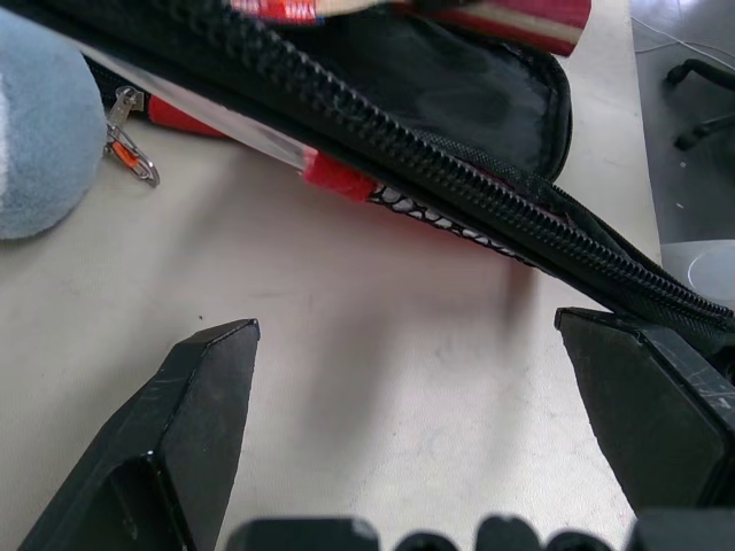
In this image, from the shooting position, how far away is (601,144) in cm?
21.7

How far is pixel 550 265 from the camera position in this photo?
0.088 m

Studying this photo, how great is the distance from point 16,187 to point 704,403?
0.551ft

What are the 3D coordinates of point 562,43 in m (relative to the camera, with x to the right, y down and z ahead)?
(0.073, -0.090, 0.171)

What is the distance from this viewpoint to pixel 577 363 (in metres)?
0.103

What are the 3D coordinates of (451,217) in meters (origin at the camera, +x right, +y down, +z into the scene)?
(0.015, -0.012, 0.086)

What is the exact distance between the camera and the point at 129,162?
0.164 meters

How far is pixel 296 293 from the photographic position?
157 millimetres

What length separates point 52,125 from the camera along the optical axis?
0.439 feet

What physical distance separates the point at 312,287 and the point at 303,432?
0.159ft

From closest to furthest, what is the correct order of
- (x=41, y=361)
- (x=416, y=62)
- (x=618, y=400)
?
(x=618, y=400) → (x=41, y=361) → (x=416, y=62)

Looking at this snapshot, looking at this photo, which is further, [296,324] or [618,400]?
[296,324]

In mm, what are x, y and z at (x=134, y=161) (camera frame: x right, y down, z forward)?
(-86, -43, 164)

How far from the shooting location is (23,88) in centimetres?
12.2

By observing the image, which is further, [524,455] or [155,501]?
[524,455]

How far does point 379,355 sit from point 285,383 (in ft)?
0.106

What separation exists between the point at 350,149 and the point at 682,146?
1.362 m

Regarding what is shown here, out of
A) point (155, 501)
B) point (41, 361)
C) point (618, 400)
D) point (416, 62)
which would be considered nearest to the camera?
point (155, 501)

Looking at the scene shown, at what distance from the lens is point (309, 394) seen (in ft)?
0.469

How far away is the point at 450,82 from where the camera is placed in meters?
0.192

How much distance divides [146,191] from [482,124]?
13.0 centimetres

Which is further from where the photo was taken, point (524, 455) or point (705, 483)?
point (524, 455)
